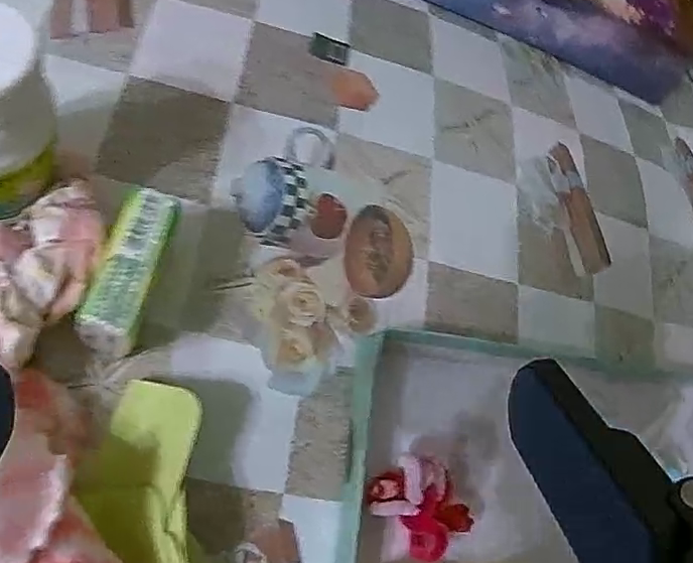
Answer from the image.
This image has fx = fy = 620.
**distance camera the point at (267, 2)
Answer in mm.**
Somewhere near 369 mm.

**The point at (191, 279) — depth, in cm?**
Maybe 29.1 cm.

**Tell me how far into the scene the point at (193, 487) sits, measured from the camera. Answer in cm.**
Depth: 25.8 cm.

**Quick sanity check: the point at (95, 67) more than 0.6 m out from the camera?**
No

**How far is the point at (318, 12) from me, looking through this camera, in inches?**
Its depth is about 15.0 in.

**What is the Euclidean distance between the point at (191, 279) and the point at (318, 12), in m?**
roughly 0.207 m

